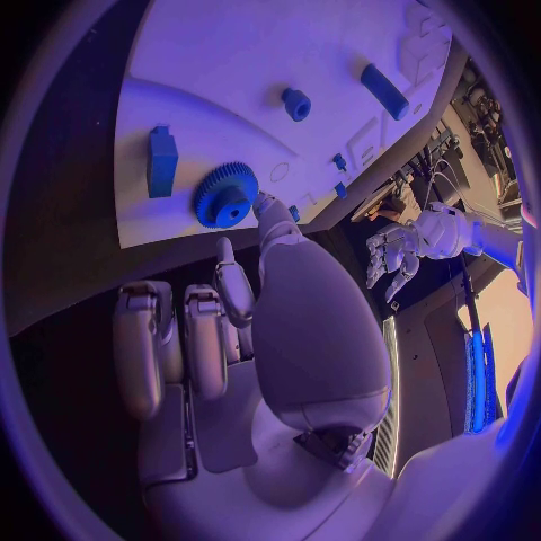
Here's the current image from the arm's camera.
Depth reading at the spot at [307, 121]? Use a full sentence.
The spot at [307, 121] is at a depth of 9.2 cm.

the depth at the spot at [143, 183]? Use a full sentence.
The spot at [143, 183] has a depth from the camera of 7.3 cm.

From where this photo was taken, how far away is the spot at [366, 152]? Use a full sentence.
The spot at [366, 152] has a depth from the camera of 18.9 cm.

